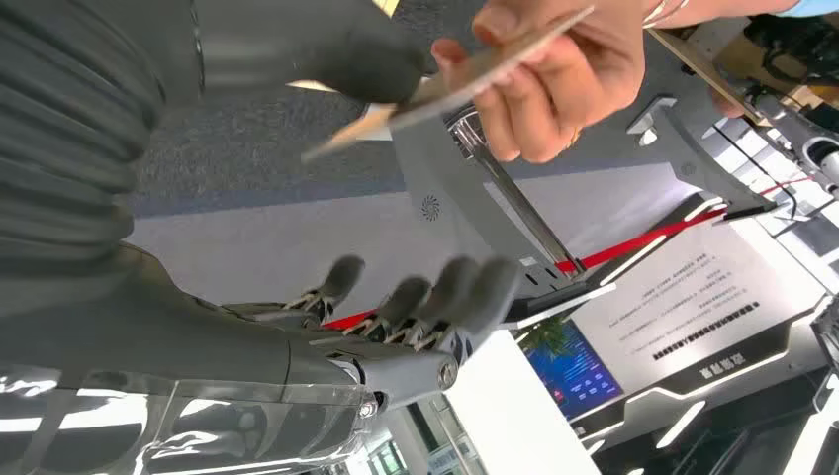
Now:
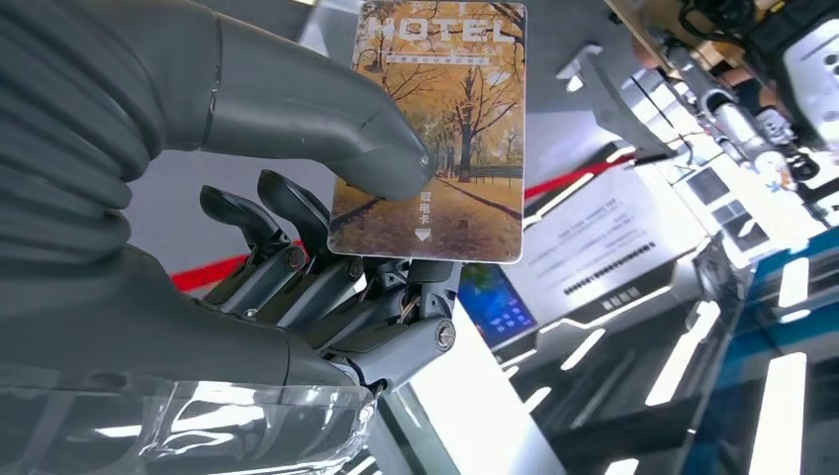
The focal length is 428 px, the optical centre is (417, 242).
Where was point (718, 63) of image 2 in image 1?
[817, 107]
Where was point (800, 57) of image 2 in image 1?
out of view
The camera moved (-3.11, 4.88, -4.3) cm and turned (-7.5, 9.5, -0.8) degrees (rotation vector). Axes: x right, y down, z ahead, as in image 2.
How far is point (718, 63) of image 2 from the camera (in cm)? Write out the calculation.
In image 1: (817, 107)
Lens distortion: small
Corrected for the turn = (817, 107) rotated by (7.5, -9.5, 0.8) degrees = (717, 69)
Disparity in y = 69 - 63 = 6 px, too small to triangulate
Estimated depth ≈ 167.9 cm
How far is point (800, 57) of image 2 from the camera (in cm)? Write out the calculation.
In image 1: out of view, so can't triangulate
Estimated depth ≈ 133.1 cm
